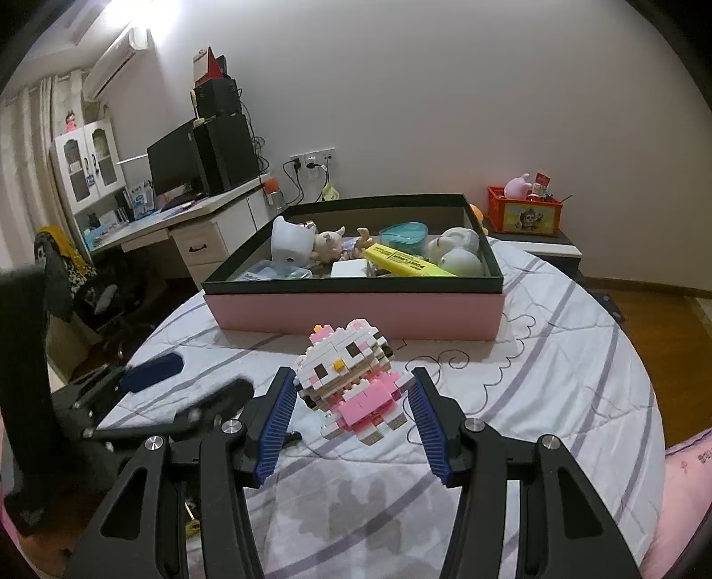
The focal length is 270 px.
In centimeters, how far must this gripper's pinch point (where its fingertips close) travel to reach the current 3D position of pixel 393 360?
8.2

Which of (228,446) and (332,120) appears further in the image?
(332,120)

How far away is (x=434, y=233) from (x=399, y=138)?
95.5cm

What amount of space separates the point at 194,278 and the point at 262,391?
1189 mm

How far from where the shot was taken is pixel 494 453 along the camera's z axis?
0.060 m

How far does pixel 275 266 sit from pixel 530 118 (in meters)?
1.304

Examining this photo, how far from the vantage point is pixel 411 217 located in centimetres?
37.3

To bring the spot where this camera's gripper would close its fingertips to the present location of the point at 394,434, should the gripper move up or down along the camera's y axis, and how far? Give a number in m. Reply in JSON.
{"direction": "down", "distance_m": 0.043}

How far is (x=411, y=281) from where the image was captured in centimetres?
19.0

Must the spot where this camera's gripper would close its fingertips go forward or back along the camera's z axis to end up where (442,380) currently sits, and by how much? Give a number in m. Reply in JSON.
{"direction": "forward", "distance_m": 0.051}

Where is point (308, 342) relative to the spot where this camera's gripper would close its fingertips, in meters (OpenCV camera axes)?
(-0.038, -0.005, 0.109)

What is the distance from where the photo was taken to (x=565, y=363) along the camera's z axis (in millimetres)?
160

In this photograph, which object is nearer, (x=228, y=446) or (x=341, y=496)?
(x=228, y=446)

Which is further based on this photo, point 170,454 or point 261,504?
point 261,504

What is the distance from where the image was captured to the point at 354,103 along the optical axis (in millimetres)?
994

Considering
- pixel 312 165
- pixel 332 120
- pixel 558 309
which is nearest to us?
pixel 558 309

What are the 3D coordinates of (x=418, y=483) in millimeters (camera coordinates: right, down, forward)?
(38, 98, 126)

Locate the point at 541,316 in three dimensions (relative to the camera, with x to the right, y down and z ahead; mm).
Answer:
(174, 9, 205)

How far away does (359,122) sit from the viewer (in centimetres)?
104.8

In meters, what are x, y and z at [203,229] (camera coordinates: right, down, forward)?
(-0.592, -0.310, 0.965)

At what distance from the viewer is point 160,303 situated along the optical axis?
1.889 metres

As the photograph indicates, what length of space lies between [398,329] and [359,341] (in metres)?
0.112

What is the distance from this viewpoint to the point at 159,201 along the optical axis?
1518mm

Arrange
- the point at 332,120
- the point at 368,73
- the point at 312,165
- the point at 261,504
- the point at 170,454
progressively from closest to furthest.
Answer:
the point at 170,454 → the point at 261,504 → the point at 368,73 → the point at 332,120 → the point at 312,165

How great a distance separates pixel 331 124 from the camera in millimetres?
1080

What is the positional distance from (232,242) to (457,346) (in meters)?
1.073

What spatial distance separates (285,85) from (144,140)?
3.988 feet
